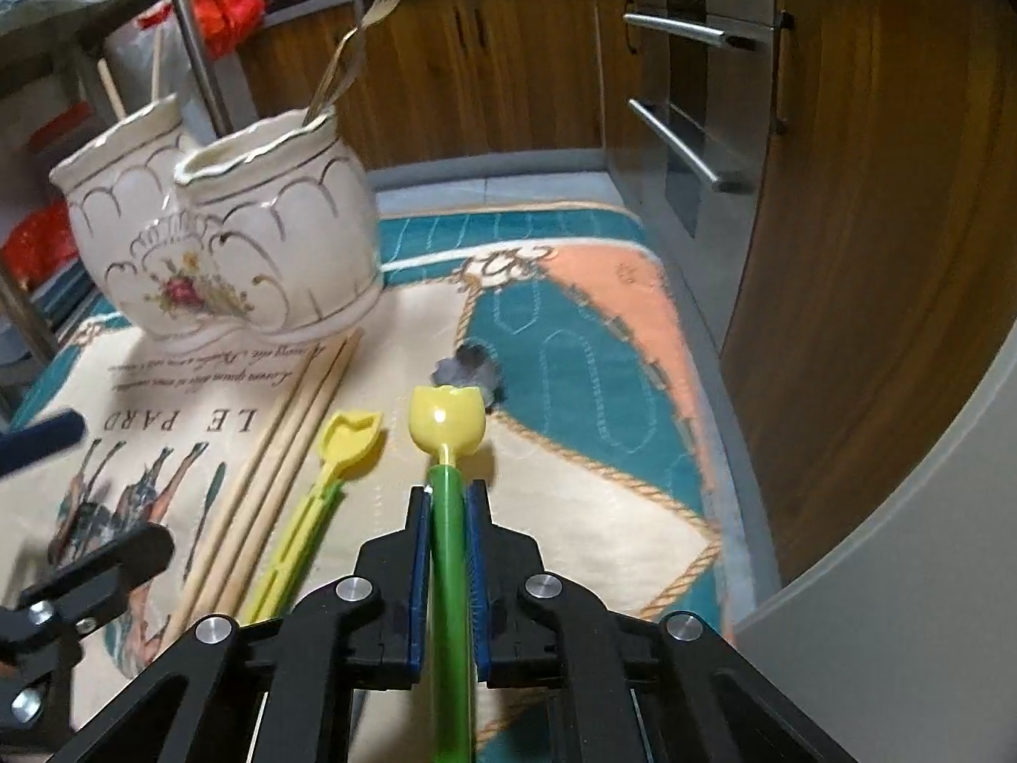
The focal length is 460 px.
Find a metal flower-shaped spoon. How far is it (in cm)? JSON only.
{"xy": [469, 373], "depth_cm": 18.1}
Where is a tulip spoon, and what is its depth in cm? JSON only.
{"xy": [448, 418], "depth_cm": 14.1}
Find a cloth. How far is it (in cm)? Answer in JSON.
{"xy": [606, 470], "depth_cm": 14.2}
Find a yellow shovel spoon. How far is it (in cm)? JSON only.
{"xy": [317, 492], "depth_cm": 14.9}
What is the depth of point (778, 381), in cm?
46.4
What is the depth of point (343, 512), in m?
0.150
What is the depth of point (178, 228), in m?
0.173
